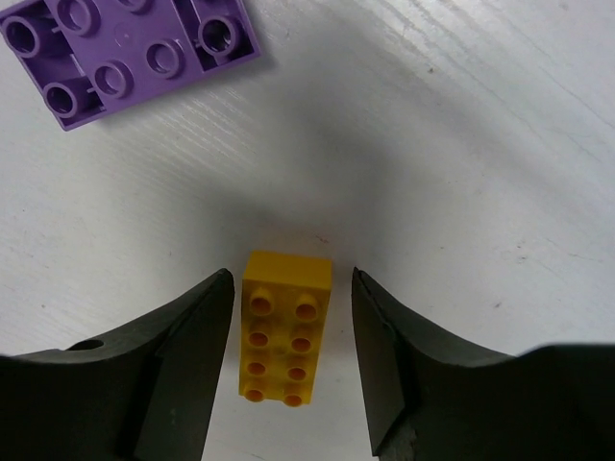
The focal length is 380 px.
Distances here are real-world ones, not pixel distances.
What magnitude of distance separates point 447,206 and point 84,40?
0.396ft

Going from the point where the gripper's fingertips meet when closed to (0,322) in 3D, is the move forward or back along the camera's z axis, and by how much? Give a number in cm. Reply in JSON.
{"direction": "forward", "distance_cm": 2.7}

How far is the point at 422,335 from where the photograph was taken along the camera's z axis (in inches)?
3.32

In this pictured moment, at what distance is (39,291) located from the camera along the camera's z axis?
0.17m

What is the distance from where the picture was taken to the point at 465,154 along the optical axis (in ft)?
0.41

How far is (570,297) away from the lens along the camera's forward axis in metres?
0.15

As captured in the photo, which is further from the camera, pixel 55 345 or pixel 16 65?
pixel 55 345

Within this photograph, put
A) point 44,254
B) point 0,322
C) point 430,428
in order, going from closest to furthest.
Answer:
point 430,428
point 44,254
point 0,322

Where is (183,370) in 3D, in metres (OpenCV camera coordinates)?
(-0.030, 0.032, 0.090)

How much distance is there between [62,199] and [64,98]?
1.99 inches

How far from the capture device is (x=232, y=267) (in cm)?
15.3

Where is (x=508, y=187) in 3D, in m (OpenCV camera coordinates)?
(0.069, -0.017, 0.129)

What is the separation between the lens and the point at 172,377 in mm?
82

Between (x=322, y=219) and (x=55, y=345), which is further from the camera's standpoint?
(x=55, y=345)

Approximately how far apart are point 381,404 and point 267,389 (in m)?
0.08

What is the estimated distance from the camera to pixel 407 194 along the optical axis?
13.2cm

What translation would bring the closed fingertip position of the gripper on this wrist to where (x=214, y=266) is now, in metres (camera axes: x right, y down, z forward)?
(-0.031, -0.004, 0.003)

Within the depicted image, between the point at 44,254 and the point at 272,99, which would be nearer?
the point at 272,99

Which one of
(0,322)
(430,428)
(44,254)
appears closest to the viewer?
(430,428)

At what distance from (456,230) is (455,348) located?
0.07 m

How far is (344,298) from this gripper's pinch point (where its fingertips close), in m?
0.02

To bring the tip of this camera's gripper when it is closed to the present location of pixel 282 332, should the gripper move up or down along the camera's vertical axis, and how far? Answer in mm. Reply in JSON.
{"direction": "down", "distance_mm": 19}

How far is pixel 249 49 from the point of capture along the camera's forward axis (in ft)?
0.33

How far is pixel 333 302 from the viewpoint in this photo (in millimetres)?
158

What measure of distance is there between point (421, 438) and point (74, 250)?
148 mm

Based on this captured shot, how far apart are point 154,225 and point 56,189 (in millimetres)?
38

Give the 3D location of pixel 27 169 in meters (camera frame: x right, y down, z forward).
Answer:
(-0.103, -0.024, 0.137)
